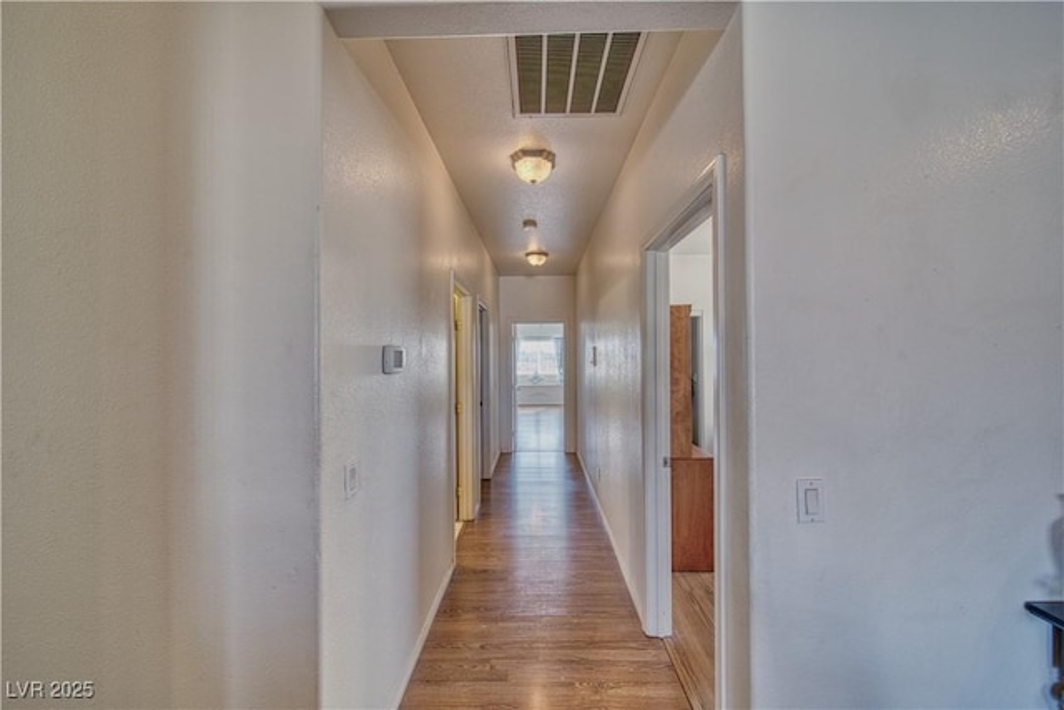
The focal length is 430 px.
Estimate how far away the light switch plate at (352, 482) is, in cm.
137.8
